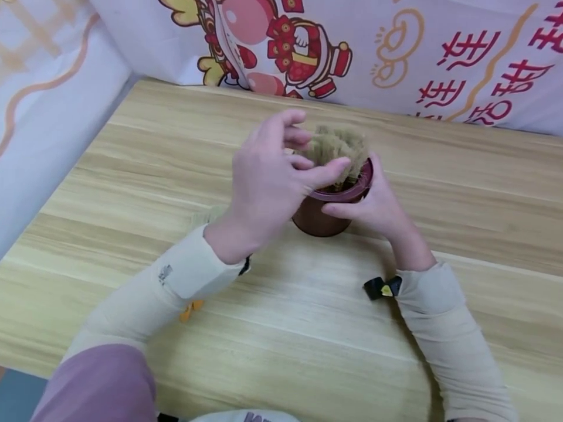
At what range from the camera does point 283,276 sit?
1.368ft

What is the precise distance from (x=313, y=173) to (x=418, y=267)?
18.8 centimetres

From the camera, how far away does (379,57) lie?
1.456ft

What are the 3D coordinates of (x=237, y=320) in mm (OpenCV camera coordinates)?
(-59, 166, 389)

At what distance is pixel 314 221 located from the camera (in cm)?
42.8

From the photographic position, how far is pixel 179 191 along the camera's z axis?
493mm

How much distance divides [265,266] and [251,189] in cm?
23.8

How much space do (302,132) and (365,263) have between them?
0.840ft

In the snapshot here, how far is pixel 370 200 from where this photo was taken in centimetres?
33.0

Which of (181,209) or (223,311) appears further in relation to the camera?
(181,209)

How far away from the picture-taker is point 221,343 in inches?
14.79

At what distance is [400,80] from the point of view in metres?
0.47

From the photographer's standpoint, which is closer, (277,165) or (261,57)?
(277,165)

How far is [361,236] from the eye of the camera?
1.450ft

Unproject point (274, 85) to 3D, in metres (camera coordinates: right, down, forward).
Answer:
(-0.014, -0.280, 0.567)

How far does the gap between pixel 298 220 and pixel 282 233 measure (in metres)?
0.04

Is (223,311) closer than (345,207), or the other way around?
(345,207)

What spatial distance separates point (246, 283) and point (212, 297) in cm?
5.0

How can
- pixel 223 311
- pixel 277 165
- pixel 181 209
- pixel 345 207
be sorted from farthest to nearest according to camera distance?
1. pixel 181 209
2. pixel 223 311
3. pixel 345 207
4. pixel 277 165

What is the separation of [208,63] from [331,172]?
516 millimetres

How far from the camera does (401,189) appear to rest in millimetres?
468

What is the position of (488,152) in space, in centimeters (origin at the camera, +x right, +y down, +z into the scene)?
(37.6, -11.9, 49.6)

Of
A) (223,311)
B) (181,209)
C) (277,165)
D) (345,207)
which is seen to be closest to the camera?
(277,165)
